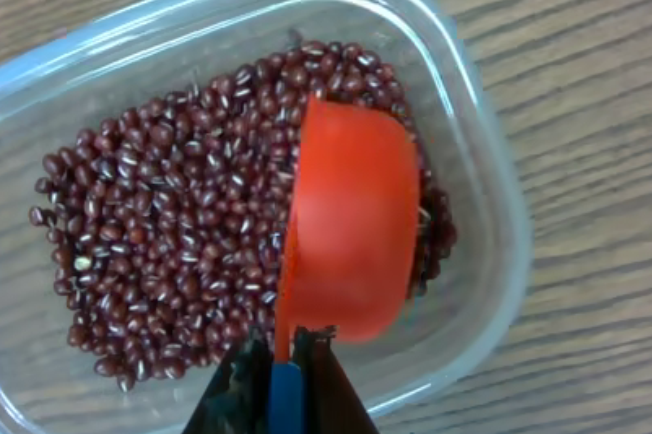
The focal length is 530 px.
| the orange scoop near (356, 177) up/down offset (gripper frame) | 2.3 cm up |
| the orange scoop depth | 11.5 cm |
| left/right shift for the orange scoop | 1.3 cm right |
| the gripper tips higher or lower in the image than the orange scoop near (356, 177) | lower |
